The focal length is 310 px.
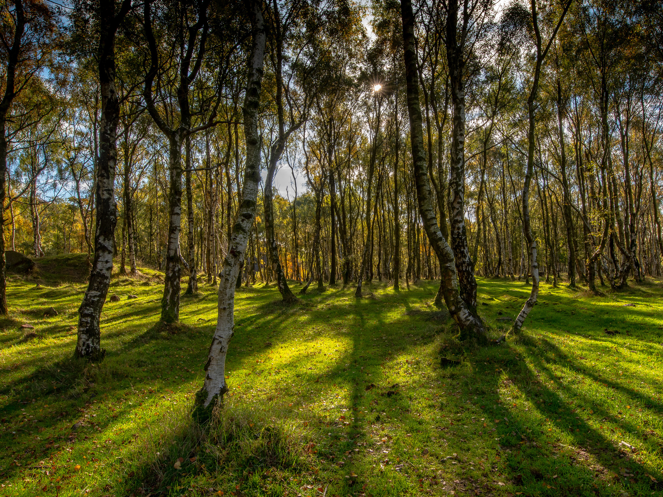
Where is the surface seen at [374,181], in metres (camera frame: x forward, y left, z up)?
(38.65, -5.18, 8.28)

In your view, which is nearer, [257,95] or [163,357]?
[257,95]

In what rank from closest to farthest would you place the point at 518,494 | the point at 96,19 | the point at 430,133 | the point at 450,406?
the point at 518,494 → the point at 450,406 → the point at 96,19 → the point at 430,133

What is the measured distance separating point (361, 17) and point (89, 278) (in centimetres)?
2067

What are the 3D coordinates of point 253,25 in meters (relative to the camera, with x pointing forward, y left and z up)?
(6.96, 1.76, 5.01)

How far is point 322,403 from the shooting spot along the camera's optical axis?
698cm

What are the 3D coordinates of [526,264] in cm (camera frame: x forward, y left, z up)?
(4323, -2660, -216)

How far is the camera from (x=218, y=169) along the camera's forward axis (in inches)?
1022

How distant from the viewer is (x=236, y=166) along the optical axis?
26805mm

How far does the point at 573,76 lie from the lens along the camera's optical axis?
22.7 meters

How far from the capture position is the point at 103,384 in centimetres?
749

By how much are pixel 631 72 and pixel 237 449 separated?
103 feet

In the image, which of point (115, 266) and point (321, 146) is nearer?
point (321, 146)

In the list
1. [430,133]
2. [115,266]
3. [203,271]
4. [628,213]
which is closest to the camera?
[430,133]

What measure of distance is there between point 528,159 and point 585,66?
1860 cm

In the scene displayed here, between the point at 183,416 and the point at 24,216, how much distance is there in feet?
204

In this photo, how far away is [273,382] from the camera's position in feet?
27.2

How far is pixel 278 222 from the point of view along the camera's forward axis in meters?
54.7

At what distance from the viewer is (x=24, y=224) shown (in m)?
47.3

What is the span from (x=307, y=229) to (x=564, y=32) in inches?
1537

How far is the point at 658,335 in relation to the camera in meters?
9.96

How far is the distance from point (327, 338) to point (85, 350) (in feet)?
26.2

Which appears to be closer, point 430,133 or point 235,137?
point 430,133
